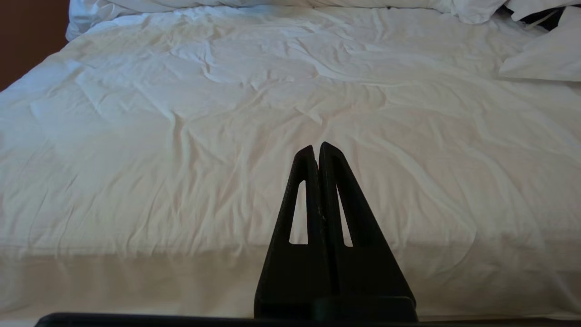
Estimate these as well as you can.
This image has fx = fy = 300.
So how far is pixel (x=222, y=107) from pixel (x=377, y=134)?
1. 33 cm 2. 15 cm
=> 1
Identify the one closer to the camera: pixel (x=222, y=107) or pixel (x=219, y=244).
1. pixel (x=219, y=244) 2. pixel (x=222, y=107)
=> 1
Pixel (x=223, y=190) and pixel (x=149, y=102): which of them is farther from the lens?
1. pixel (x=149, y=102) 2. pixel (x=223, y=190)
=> 1
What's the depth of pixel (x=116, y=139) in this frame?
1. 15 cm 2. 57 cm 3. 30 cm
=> 2
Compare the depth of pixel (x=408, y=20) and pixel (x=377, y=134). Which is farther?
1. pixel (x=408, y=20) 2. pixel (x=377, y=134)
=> 1
